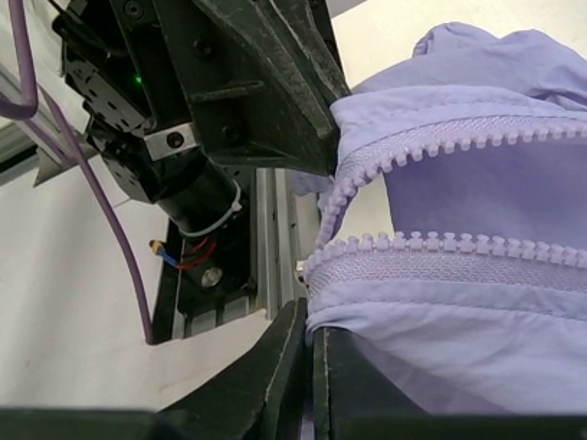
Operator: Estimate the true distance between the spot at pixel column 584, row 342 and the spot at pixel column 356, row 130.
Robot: The distance is about 8.0 centimeters.
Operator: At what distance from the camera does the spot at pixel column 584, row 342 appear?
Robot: Close to 13.8 centimeters.
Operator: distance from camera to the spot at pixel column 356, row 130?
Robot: It's about 14.2 centimeters away.
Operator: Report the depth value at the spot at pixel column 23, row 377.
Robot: Roughly 51.9 centimeters from the viewpoint.
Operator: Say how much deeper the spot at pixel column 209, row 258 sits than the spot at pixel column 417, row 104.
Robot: My estimate is 32.8 centimeters.
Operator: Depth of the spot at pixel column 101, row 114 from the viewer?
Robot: Close to 36.9 centimeters.
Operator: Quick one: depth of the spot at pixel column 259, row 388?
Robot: I'd estimate 8.8 centimeters.
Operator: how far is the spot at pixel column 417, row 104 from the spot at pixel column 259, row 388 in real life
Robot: Approximately 9.2 centimeters.
